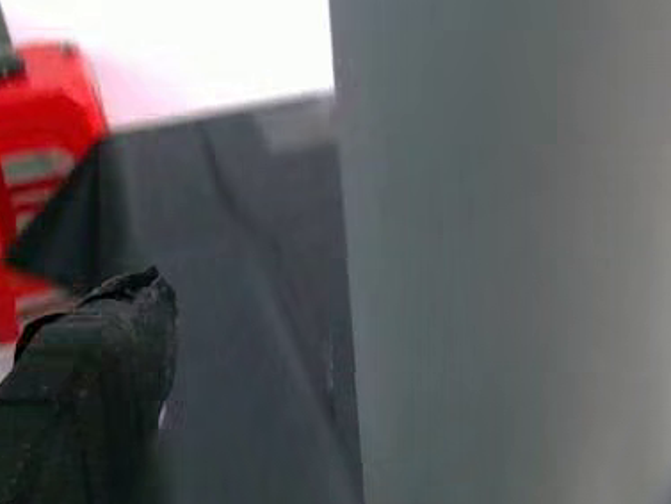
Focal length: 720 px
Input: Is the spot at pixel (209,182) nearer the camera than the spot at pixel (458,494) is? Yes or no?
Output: No
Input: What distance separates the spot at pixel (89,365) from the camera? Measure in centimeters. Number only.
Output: 7.5
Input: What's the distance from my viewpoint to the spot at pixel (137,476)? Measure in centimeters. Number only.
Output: 8.8
